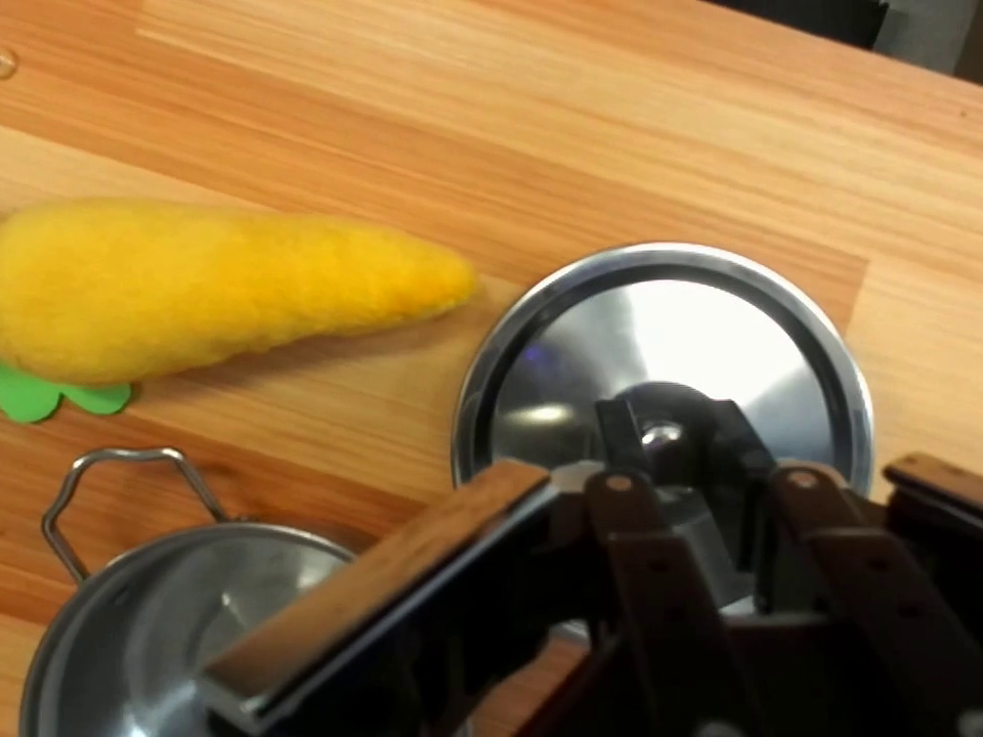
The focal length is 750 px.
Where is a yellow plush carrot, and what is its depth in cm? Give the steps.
Pixel: (201, 292)
Endpoints: (212, 206), (230, 359)
Apparent size = √((230 − 212)² + (359 − 206)²) = 154 px
Real size ≈ 3.4 cm
Distance = focal length × real size ÷ apparent size = 750 × 3.4 ÷ 154 = 16.6 cm
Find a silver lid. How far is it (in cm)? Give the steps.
Pixel: (559, 359)
Endpoints: (475, 360), (860, 371)
Apparent size = √((860 − 475)² + (371 − 360)²) = 385 px
Real size ≈ 9.2 cm
Distance = focal length × real size ÷ apparent size = 750 × 9.2 ÷ 385 = 17.9 cm
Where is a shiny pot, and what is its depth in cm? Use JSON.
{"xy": [191, 614], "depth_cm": 18.7}
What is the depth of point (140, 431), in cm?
19.2
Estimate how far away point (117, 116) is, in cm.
18.8
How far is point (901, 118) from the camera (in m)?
0.186
